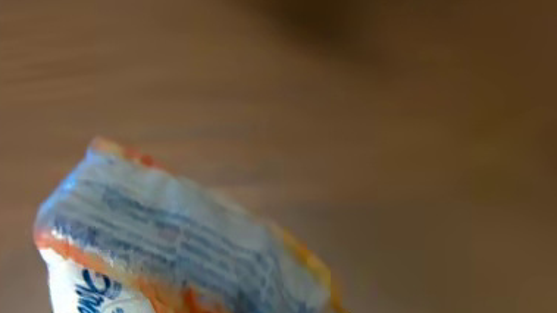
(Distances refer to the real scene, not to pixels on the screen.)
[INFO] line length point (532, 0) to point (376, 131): 4.3 inches
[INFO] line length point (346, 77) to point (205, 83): 3.0 inches
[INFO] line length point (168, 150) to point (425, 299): 6.8 inches
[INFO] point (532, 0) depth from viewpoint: 10.4 inches
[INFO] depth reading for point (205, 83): 10.4 inches
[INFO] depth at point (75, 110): 10.3 inches
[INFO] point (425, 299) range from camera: 11.0 inches
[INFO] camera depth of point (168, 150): 10.5 inches
